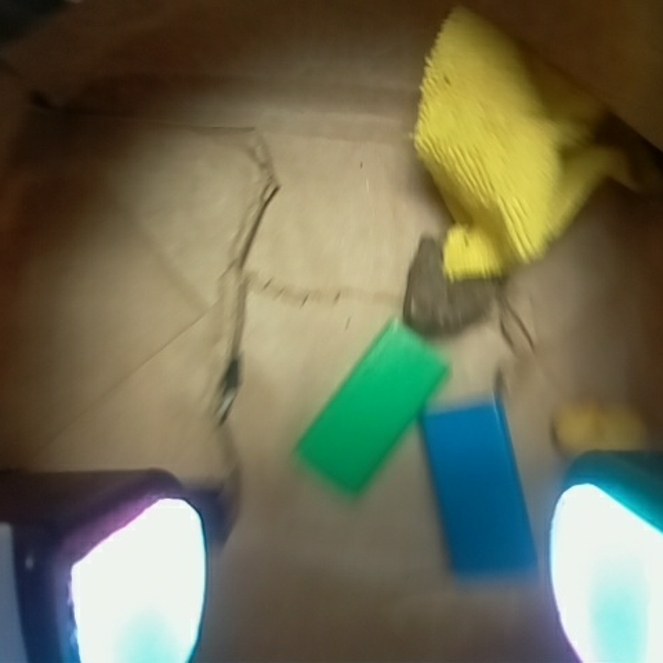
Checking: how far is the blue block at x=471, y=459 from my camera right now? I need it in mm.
168

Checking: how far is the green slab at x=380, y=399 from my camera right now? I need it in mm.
169

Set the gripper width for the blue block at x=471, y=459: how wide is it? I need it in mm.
32

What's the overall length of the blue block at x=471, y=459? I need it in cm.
6.7

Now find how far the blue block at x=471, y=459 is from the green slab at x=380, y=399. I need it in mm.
40

